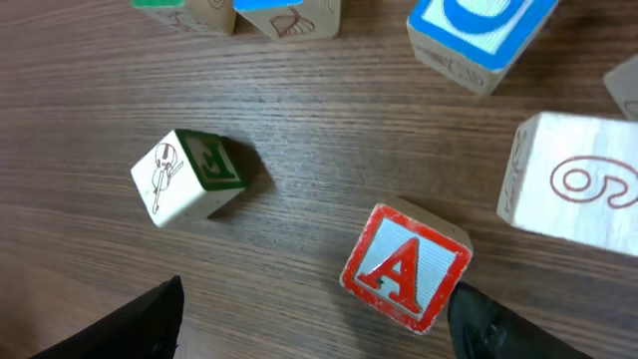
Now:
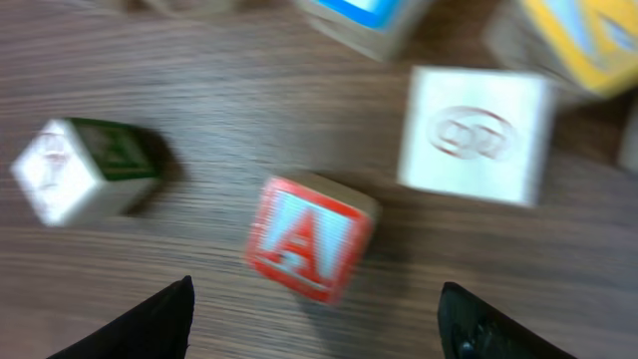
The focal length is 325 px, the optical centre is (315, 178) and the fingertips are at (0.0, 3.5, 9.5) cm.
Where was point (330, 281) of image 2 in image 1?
[424, 310]
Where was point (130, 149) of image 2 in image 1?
[225, 160]
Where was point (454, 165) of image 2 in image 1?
[577, 213]
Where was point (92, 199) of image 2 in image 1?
[192, 205]
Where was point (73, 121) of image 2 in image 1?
[182, 132]
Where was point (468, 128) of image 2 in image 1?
[599, 178]
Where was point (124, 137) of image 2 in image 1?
[220, 149]
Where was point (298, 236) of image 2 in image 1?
[399, 265]
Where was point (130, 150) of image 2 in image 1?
[225, 161]
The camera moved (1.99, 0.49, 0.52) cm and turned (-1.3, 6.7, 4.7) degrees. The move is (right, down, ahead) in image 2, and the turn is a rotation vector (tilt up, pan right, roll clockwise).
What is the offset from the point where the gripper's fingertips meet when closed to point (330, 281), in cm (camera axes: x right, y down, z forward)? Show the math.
Same point in image 1: (424, 310)
Lens distortion: small
Without the rotation = (424, 310) rotated by (1.3, -6.7, -4.7) degrees = (392, 290)
Shift in x = 392 − 330 = 62 px
Pixels from centre = 392 − 315 = 77 px
Depth = (focal length × move right − pixels from centre × move ahead) ÷ shift = (325 × 1.99 − 77 × 0.52) ÷ 62 = (646.75 − 40.04) ÷ 62 = 606.71 ÷ 62 = 9.8 cm
Right of the camera = (x − centre x) × depth ÷ focal length = (330 − 315) × 9.8 ÷ 325 = 0.5 cm
Down from the camera = (y − centre y) × depth ÷ focal length = (281 − 178) × 9.8 ÷ 325 = 3.1 cm
Offset = (right, down, depth) − fingertips = (0.5, 3.1, 9.8) − (0.0, 3.5, 9.5) = (0.5, -0.4, 0.3) cm
Would the fingertips close on that exact spot? yes
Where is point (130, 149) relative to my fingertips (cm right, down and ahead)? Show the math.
Same point in image 1: (225, 160)
Lens distortion: small
Without the rotation = (225, 160) rotated by (1.3, -6.7, -4.7) degrees = (181, 161)
Shift in x = 181 − 130 = 51 px
Pixels from centre = 181 − 315 = -134 px
Depth = (focal length × move right − pixels from centre × move ahead) ÷ shift = (325 × 1.99 − (-134) × 0.52) ÷ 51 = (646.75 − (-69.68)) ÷ 51 = 716.43 ÷ 51 = 14.0 cm
Right of the camera ≈ -8.1 cm
Down from the camera ≈ -1.3 cm
Offset = (right, down, depth) − fingertips = (-8.1, -1.3, 14.0) − (0.0, 3.5, 9.5) = (-8.1, -4.8, 4.5) cm
Would the fingertips close on that exact spot? no
